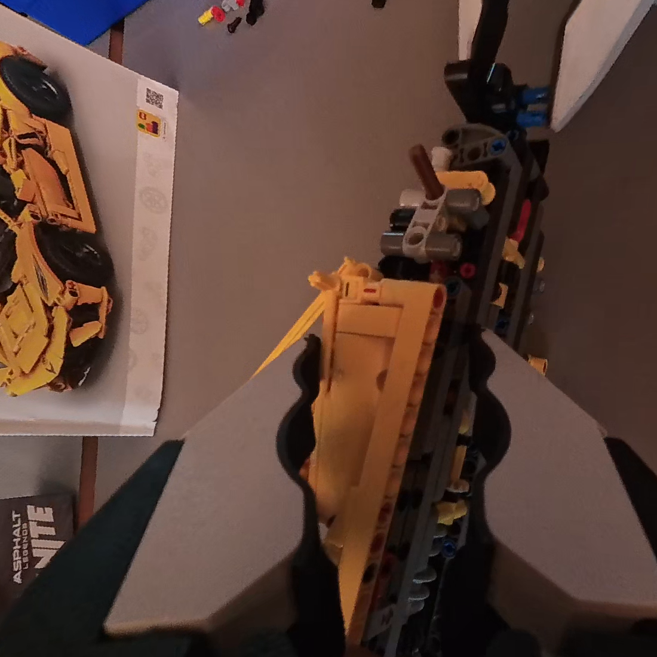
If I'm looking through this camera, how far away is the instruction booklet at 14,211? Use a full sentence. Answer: The instruction booklet at 14,211 sits 13.2 inches from the camera.
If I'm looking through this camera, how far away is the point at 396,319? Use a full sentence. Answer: The point at 396,319 sits 4.9 inches from the camera.
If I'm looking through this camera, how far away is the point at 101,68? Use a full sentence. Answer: The point at 101,68 sits 15.6 inches from the camera.
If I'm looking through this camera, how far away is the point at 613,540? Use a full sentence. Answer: The point at 613,540 sits 2.5 inches from the camera.
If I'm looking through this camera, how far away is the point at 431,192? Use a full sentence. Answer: The point at 431,192 sits 5.7 inches from the camera.
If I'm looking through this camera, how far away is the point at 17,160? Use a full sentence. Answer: The point at 17,160 sits 13.6 inches from the camera.
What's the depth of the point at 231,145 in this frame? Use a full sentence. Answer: The point at 231,145 lies at roughly 14.7 inches from the camera.
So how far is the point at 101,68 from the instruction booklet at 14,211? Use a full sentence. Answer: Measured in 3D, the distance from the point at 101,68 to the instruction booklet at 14,211 is 5.2 inches.
